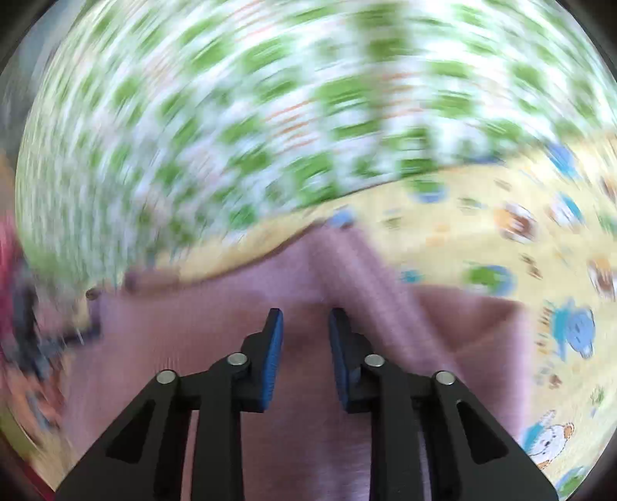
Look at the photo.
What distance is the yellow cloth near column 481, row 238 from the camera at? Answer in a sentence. The yellow cloth near column 481, row 238 sits about 112 mm away.
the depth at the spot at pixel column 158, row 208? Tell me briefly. Somewhere near 210 mm.
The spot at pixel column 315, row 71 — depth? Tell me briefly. About 124 mm from the camera.
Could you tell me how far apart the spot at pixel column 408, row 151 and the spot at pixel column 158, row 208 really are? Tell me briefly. About 236 mm, straight-line.
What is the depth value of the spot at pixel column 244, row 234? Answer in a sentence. It's 210 mm away.
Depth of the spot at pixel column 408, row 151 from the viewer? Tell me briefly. Roughly 147 mm from the viewpoint.
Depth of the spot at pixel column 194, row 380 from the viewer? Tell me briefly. Roughly 70 mm from the viewpoint.
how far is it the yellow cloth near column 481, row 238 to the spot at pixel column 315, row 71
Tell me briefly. Approximately 148 mm.
